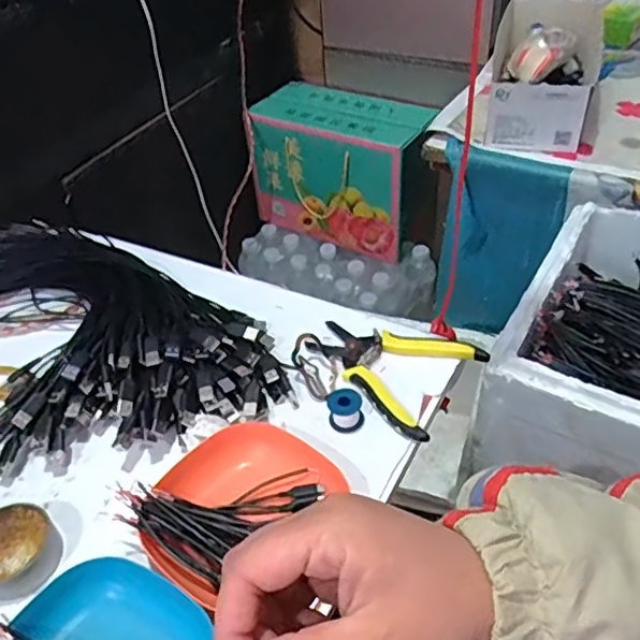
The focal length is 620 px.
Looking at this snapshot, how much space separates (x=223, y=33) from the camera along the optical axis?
101.6 cm

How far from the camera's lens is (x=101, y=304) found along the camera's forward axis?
0.630 meters

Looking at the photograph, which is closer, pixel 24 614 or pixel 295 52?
pixel 24 614

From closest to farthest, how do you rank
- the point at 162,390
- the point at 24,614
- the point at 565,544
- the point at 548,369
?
the point at 565,544, the point at 24,614, the point at 162,390, the point at 548,369

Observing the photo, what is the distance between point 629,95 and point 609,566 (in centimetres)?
87.2

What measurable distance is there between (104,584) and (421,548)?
0.277 meters

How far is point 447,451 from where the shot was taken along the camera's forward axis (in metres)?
1.071

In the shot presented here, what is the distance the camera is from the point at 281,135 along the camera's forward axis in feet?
3.602

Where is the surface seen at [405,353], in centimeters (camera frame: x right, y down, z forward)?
(8.2, 3.2, 59.6)

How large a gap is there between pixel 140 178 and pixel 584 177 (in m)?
0.657

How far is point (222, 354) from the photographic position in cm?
56.7

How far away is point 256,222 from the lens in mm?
1259

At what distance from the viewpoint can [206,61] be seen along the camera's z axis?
1.010 m

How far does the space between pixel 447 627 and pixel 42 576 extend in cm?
34.4

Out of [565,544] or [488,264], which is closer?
[565,544]

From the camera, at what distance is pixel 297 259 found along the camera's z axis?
1.175 m

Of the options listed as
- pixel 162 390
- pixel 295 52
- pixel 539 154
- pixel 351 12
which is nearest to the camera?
pixel 162 390

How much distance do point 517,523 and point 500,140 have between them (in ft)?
2.175

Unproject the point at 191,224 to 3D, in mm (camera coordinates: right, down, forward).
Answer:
(-220, -163, 1072)

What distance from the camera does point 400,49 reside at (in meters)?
1.076

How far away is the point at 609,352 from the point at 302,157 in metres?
0.667

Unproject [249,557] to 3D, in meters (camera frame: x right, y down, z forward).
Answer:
(-0.027, 0.093, 0.243)

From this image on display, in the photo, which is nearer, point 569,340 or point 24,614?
point 24,614
